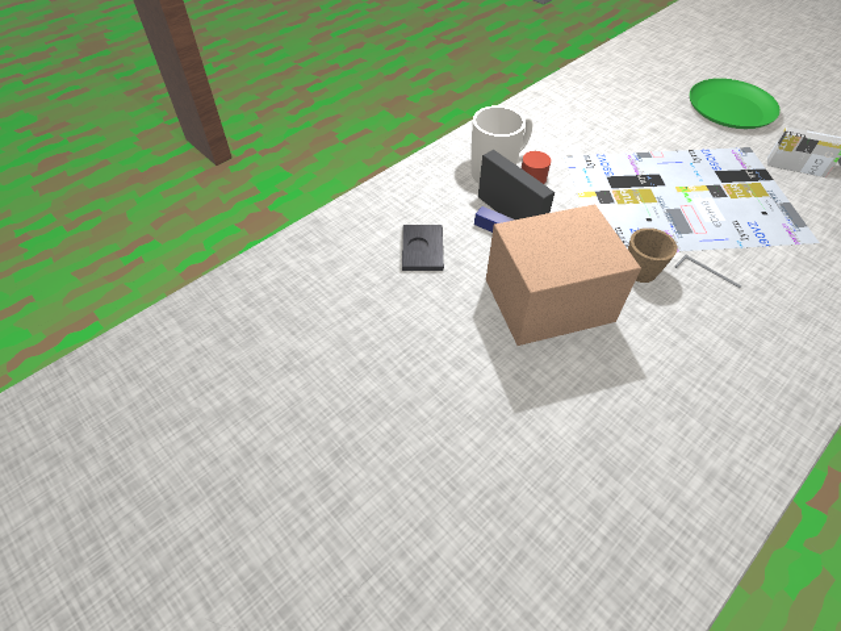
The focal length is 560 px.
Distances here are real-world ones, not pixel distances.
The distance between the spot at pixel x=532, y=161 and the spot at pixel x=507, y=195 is 9 cm.
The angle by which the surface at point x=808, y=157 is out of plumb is 0 degrees.
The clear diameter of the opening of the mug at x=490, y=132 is 6 cm.
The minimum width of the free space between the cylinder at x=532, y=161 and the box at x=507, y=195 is 5 cm.
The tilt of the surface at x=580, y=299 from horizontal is 90 degrees.
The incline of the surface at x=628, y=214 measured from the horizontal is 0 degrees.
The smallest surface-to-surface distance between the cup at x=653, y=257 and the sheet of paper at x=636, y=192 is 1 cm.
